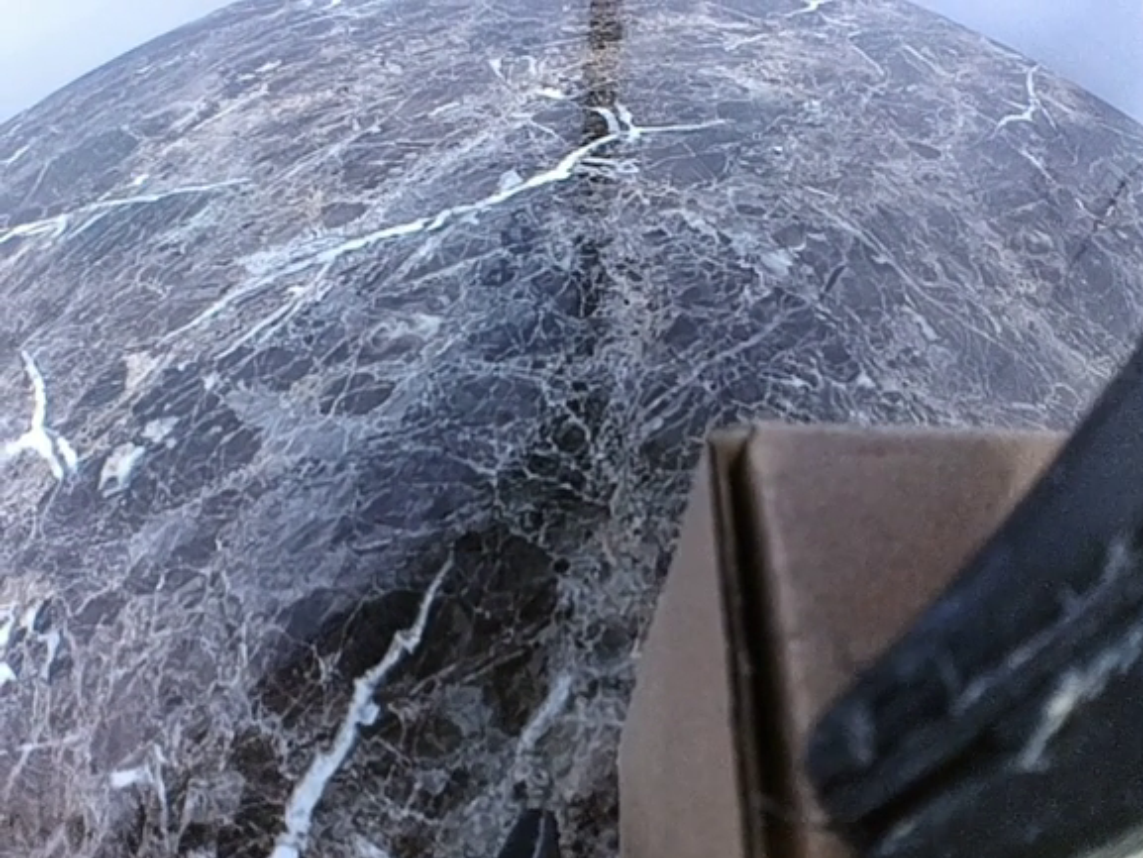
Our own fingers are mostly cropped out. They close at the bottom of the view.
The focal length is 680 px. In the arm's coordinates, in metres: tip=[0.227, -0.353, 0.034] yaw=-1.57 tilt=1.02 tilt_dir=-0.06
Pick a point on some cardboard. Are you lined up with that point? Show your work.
Cardboard: pixel (821, 532)
Spot straight below the gripper: (627, 841)
Gap right in the image ≈ 0.008 m
Gap up in the image ≈ 0.016 m
Image right, in the arm's axes = (cos(yaw), sin(yaw)) = (cos(-1.57), sin(-1.57)) = (0.001, -1.000)
Image up, in the arm's axes = (-sin(yaw), cos(yaw)) = (1.000, 0.001)
Move = gap right · image right + gap up · image up = 0.008 · (0.001, -1.000) + 0.016 · (1.000, 0.001) = (0.016, -0.008) m
Target = tip + move = (0.227, -0.353) + (0.016, -0.008) = (0.243, -0.361) m
Length of the move = √(0.016² + (-0.008)²) = 0.018 m
Lined up (within 0.02 m)? 0.018 < 0.02, so yes
